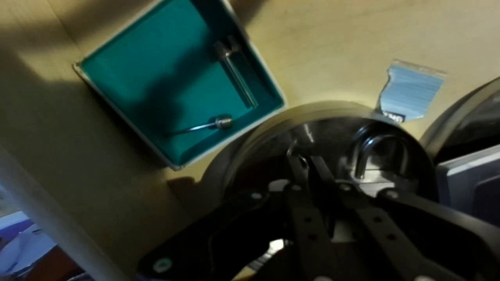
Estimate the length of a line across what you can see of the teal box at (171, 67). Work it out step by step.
Actual size ≈ 7.2 cm
Edge pixels: (140, 17), (219, 145)
Apparent size = √((219 - 140)² + (145 - 17)²) = 150 px
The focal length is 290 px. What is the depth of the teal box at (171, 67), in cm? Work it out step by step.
Depth = focal length × actual size / apparent size = 290 × 7.2 / 150 = 13.9 cm
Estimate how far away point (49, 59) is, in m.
0.12
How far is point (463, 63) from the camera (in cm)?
15.2
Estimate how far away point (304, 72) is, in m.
0.15
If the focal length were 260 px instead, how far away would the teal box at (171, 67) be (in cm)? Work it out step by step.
Depth = focal length × actual size / apparent size = 260 × 7.2 / 150 = 12.5 cm
